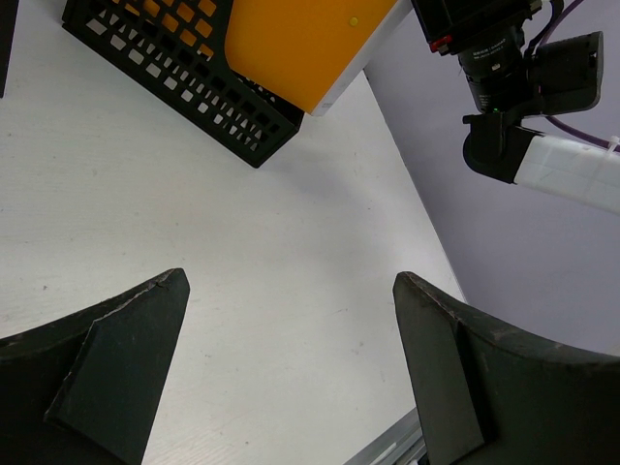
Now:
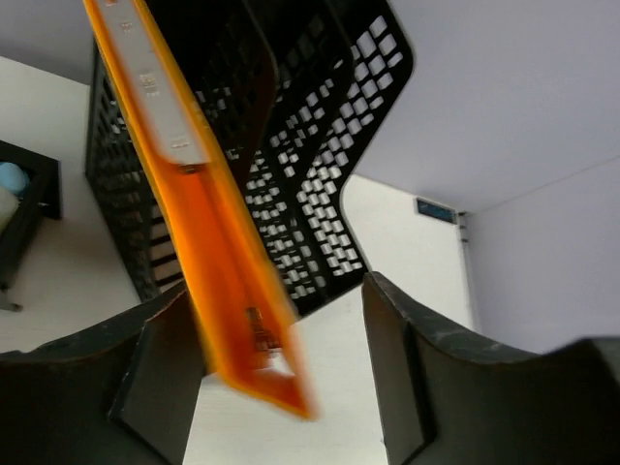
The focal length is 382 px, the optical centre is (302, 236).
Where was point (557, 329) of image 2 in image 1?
[455, 113]
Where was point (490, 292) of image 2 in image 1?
[398, 110]
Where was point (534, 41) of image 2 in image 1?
out of view
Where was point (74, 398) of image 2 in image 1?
on the gripper
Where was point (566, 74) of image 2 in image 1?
out of view
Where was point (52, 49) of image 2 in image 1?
out of view
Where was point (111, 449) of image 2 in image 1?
on the gripper
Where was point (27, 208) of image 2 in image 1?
out of view
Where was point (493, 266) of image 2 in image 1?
[395, 89]
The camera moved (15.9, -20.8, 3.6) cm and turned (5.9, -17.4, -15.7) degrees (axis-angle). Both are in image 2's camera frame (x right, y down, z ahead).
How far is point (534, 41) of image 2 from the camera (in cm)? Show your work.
Match in image 1: out of view, so can't triangulate
Depth by eye: about 40.4 cm
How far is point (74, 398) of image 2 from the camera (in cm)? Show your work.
Match in image 1: it moves with the camera, so can't triangulate
Depth by eye: about 5.9 cm
